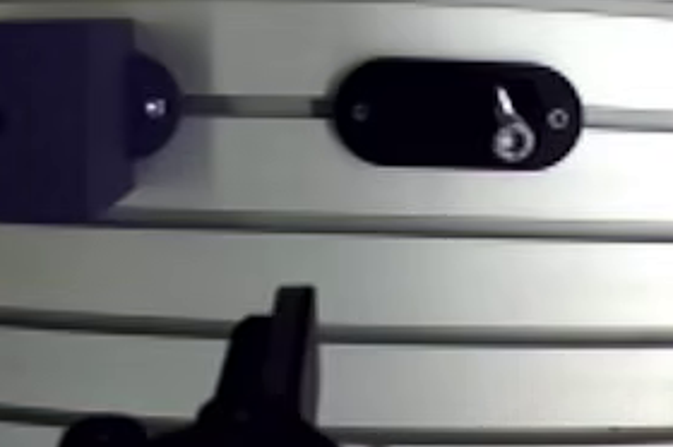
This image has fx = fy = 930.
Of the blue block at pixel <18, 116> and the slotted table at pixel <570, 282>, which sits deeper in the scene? The slotted table.
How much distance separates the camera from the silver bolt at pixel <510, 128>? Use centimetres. 37.8 cm.
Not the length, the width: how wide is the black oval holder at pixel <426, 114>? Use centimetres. 4.4 cm.
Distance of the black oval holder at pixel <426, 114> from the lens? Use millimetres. 380 mm.
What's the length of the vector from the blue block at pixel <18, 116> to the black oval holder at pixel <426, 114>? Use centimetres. 16.4 cm.
